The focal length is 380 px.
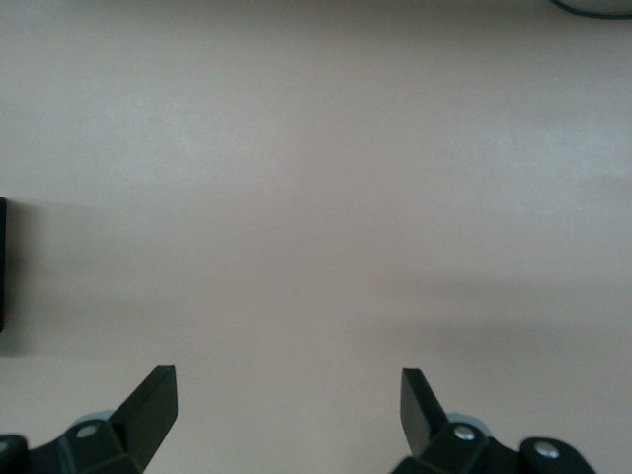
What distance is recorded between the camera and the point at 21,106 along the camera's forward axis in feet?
1.776

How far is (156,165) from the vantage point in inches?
21.53

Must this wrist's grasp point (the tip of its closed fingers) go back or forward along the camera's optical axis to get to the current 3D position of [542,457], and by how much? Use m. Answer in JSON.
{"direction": "back", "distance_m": 0.071}

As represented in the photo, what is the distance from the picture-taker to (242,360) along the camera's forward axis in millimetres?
577

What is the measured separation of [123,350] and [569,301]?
670 mm

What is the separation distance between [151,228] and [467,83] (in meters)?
0.493

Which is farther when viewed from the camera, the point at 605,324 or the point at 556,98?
the point at 605,324

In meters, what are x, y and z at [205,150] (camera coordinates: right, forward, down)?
(-0.160, 0.543, -0.125)

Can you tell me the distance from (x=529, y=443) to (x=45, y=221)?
655 mm

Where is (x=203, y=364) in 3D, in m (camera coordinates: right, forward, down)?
(-0.174, 0.579, 0.192)

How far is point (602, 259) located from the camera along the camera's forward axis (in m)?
0.549

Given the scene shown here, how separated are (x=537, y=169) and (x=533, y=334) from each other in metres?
0.242

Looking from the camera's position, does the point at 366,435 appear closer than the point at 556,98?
No

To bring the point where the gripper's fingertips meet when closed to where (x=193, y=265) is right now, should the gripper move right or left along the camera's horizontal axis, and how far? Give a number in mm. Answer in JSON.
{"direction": "left", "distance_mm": 174}

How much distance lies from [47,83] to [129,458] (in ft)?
2.036

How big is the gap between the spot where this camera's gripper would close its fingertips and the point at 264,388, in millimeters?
457

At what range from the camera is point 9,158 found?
550 millimetres

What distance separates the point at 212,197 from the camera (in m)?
0.550

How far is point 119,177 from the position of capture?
55.0 cm

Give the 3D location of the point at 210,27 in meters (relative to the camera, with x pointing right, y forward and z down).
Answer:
(-0.149, 0.524, -0.292)

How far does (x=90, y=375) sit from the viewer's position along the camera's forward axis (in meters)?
0.584

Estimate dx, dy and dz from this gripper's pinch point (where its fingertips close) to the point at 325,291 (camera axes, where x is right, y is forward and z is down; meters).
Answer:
(0.021, 0.398, 0.018)

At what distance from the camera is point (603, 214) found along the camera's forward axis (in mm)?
541

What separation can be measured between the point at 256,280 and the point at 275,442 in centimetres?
25.9

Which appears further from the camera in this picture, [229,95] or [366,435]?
[366,435]
